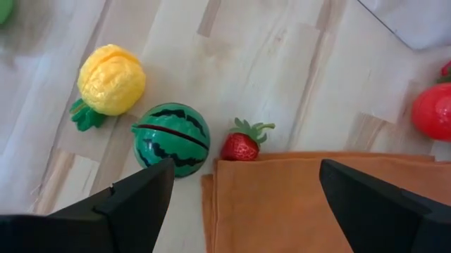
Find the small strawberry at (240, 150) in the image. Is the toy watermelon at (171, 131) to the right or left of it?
Left.
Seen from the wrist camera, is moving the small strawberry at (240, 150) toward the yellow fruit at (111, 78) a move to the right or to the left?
Left.
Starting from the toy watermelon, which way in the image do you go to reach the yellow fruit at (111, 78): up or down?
Up.
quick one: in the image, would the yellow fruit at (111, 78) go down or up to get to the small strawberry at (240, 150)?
Down.
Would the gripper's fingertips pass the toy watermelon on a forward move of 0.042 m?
No.
